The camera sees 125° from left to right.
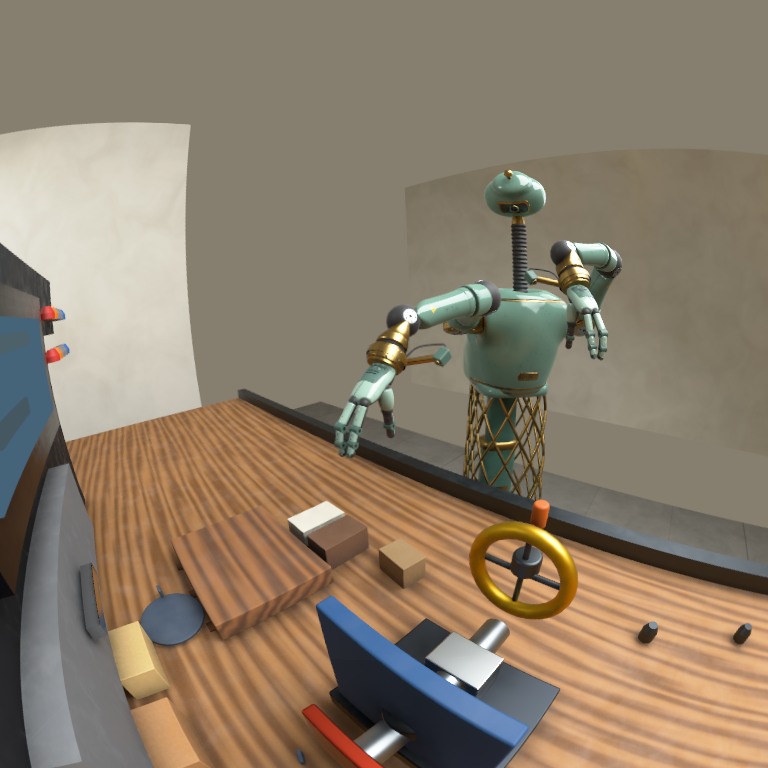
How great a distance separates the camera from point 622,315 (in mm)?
3037

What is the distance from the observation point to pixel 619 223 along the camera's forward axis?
2.807m

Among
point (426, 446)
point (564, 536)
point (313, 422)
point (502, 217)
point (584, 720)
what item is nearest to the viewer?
point (584, 720)

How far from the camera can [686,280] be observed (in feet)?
8.011

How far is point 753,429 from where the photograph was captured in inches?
82.66

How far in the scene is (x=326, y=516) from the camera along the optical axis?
25.79 inches

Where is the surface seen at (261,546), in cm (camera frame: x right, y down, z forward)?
(-22.5, 29.9, 57.4)

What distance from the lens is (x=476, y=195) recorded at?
392.5 centimetres

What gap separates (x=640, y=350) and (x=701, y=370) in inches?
28.31

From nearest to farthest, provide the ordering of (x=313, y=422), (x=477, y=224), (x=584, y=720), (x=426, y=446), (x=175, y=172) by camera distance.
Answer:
(x=584, y=720) → (x=313, y=422) → (x=175, y=172) → (x=426, y=446) → (x=477, y=224)

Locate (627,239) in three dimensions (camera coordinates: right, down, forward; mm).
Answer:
(2494, -1480, 2795)

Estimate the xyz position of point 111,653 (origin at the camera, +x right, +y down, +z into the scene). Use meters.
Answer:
(-0.353, 0.349, 0.260)

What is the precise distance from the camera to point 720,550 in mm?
1239

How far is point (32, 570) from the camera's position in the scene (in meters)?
0.216

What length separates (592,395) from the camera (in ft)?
11.335

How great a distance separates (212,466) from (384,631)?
2.494ft

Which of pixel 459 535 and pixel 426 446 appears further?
pixel 426 446

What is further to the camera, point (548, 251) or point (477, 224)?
point (477, 224)

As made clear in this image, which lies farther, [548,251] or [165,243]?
[548,251]

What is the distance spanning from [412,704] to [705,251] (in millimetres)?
3986

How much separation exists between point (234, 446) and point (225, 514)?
42.1 centimetres

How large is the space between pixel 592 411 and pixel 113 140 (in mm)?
5267

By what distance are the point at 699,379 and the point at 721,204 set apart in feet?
5.838
